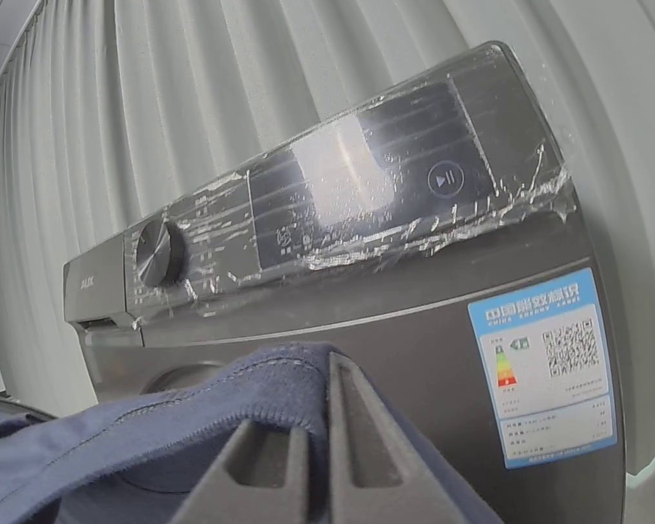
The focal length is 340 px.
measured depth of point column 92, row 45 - 112 cm
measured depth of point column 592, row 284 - 15 cm
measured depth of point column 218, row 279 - 25 cm
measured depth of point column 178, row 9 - 89 cm
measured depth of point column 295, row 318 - 23 cm
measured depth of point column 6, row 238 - 187 cm
